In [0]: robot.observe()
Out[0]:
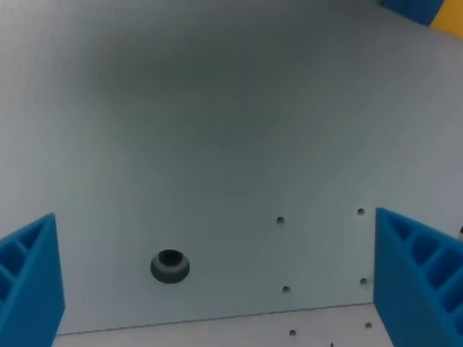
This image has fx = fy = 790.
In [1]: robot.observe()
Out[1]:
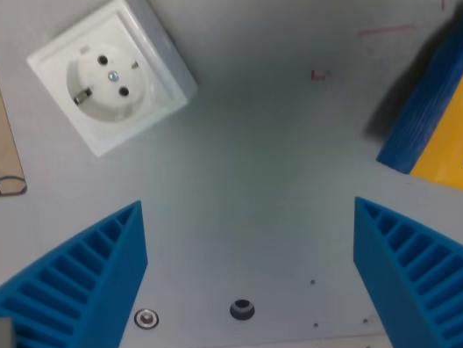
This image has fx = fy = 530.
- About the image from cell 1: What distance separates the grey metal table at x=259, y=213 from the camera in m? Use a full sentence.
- The z-distance from the camera to the grey metal table at x=259, y=213 is 0.357 m.
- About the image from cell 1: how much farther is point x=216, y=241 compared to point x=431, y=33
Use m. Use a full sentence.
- The depth of point x=216, y=241 exceeds that of point x=431, y=33 by 0.057 m.
